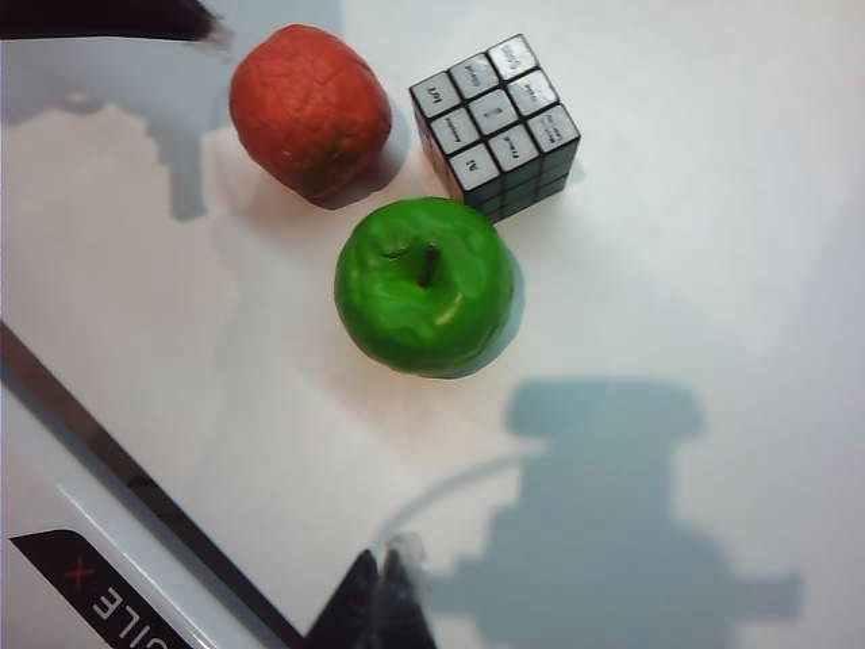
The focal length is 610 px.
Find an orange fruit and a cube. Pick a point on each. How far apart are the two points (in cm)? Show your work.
Orange fruit: at (311, 108), depth ≈ 26.5 cm
Cube: at (499, 126), depth ≈ 27.0 cm
Difference across the image ≈ 8.2 cm
Depth difference = 27.0 - 26.5 = 0.5 cm
Distance = sqrt(difference across the image^2 + depth difference^2) = sqrt(8.2^2 + 0.5^2) = 8.2 cm
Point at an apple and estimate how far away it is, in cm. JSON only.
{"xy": [426, 288], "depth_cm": 25.4}
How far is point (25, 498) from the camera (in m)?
0.315
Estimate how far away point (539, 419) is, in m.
0.306
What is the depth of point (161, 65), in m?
0.347
